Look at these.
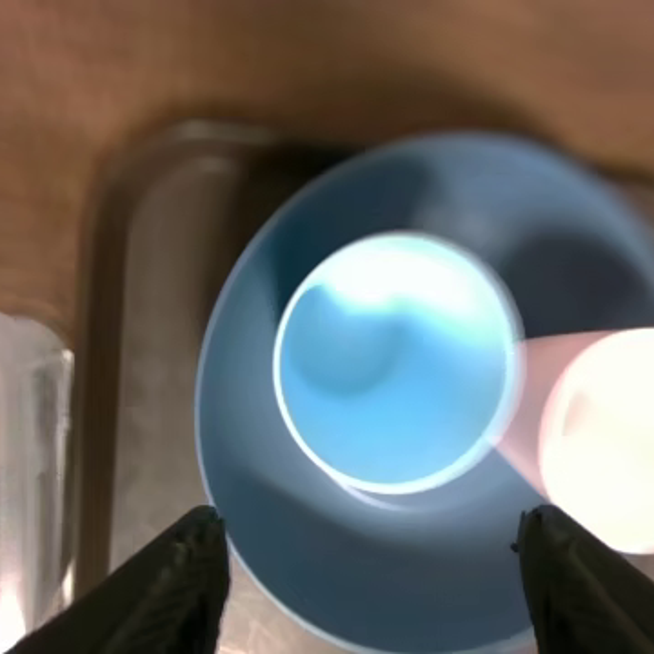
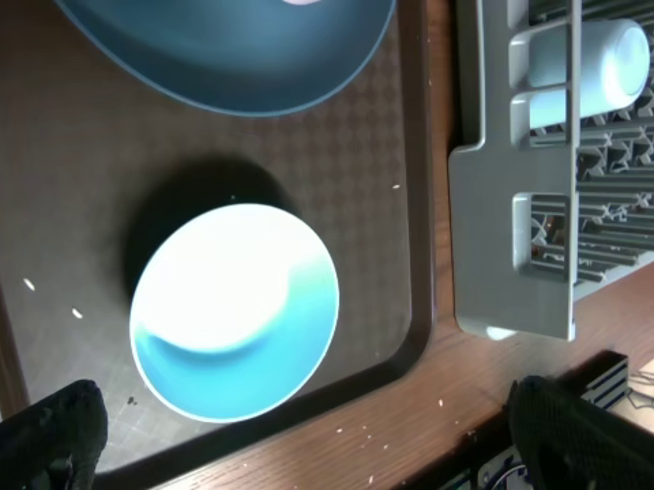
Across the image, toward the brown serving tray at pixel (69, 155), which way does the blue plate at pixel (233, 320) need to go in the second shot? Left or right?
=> Left
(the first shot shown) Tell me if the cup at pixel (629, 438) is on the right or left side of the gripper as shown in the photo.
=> Right
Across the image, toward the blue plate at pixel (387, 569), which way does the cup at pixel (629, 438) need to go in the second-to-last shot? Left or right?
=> Left
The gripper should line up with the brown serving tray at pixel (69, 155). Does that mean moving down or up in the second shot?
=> Up
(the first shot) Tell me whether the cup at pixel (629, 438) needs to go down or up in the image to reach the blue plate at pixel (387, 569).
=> Down
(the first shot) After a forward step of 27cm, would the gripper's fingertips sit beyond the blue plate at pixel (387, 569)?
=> Yes
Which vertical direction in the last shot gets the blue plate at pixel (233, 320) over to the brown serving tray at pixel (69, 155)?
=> Up
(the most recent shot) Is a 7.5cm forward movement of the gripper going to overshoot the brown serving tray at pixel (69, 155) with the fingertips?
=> No
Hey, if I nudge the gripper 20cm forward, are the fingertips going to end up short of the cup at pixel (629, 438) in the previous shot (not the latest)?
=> No
